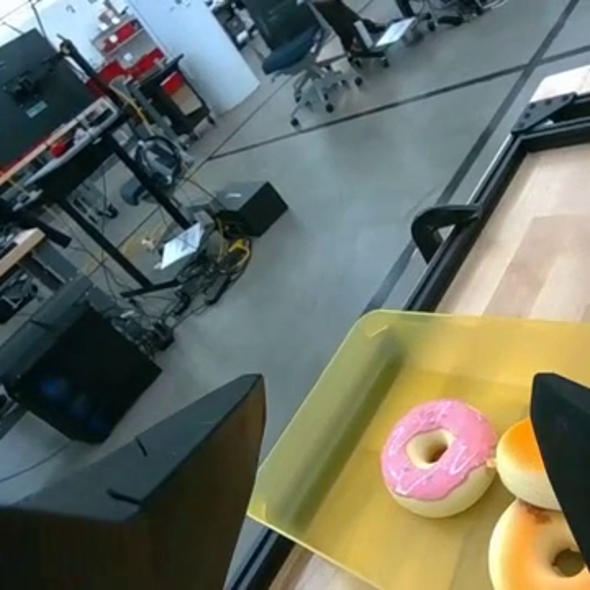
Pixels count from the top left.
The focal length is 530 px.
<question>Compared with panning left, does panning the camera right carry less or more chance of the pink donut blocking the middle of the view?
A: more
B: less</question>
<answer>A</answer>
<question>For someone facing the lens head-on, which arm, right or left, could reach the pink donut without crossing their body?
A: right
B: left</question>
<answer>B</answer>
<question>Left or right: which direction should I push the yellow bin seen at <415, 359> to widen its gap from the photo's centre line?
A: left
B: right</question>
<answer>B</answer>
